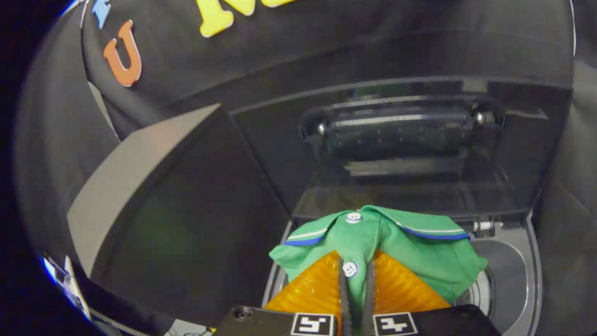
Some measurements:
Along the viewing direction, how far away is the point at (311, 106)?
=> 226 millimetres.
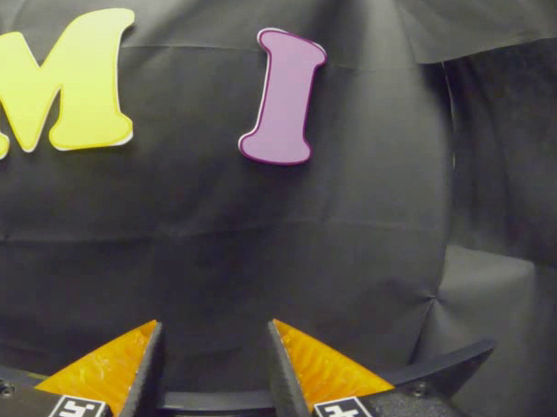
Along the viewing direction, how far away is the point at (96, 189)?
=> 444 millimetres.
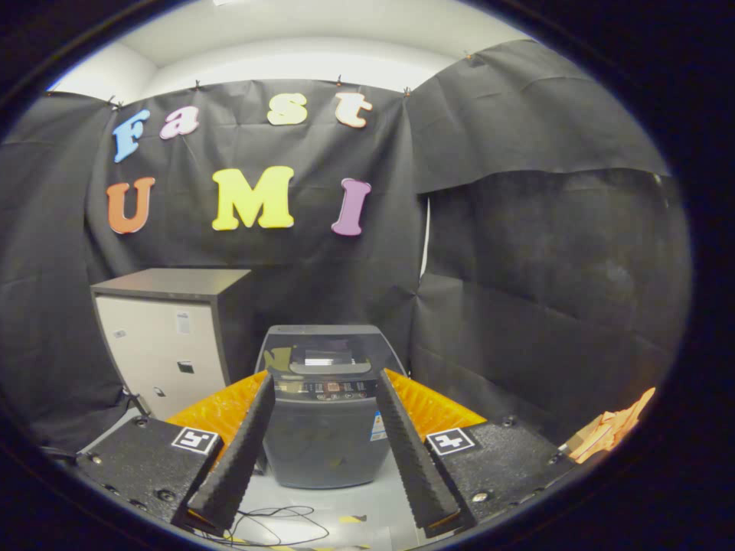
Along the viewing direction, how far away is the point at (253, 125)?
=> 848 millimetres.
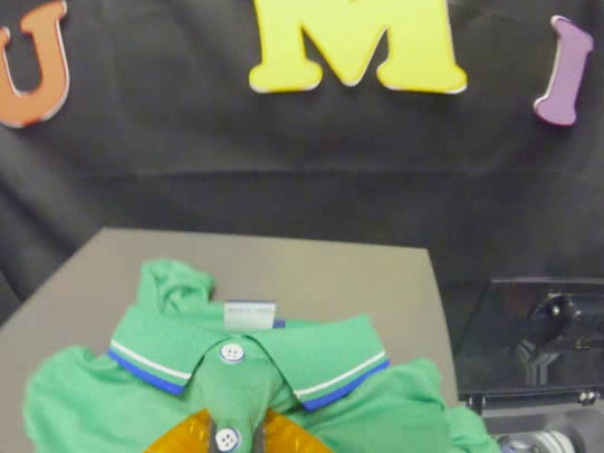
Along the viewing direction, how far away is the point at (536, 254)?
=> 792 millimetres.
